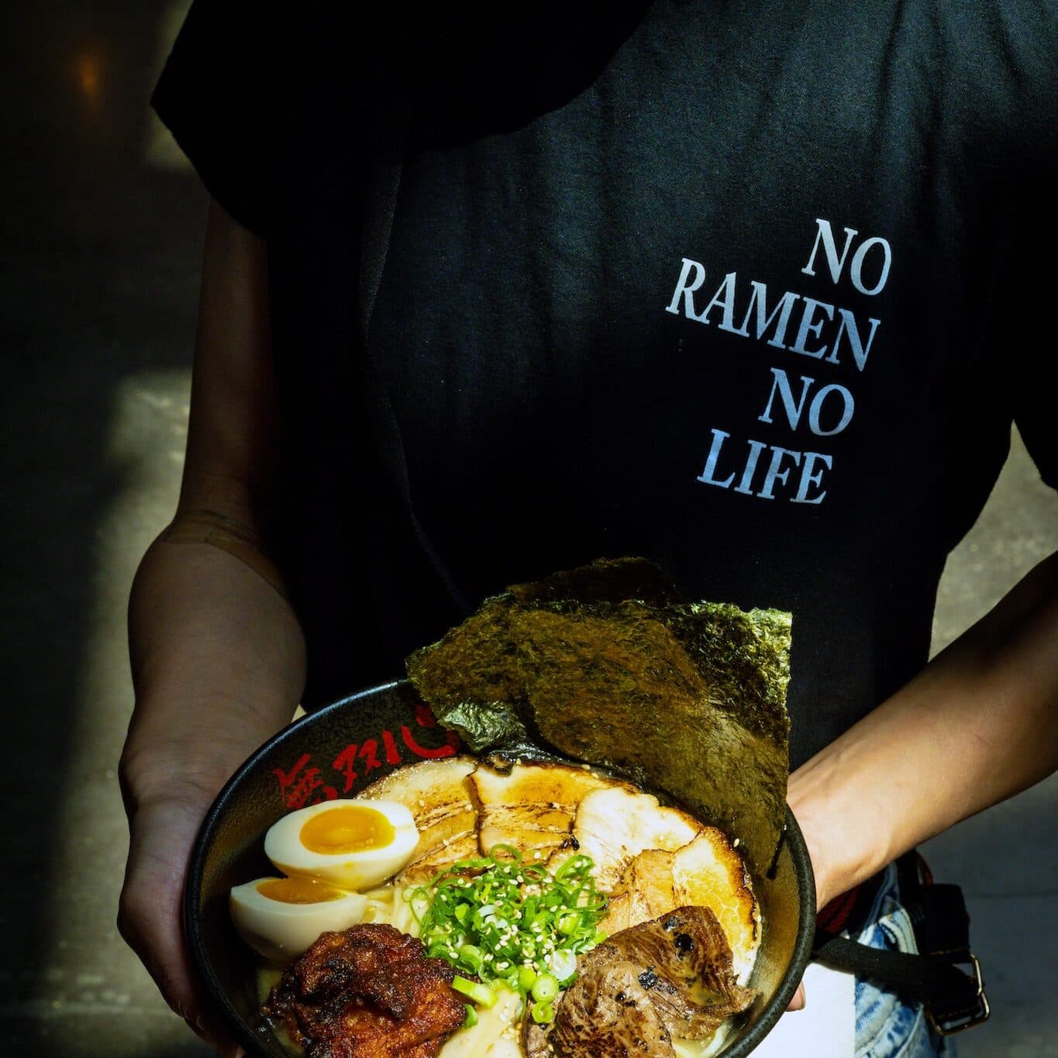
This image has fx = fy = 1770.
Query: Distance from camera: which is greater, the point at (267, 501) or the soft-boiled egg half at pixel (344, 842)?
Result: The point at (267, 501).
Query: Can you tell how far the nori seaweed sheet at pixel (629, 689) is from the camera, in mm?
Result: 674 mm.
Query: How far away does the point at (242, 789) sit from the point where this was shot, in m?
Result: 0.623 m.
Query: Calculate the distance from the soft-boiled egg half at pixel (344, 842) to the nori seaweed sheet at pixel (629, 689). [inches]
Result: 4.9 in.
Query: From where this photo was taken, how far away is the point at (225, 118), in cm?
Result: 69.8 cm.
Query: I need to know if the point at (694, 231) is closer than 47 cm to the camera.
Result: No.
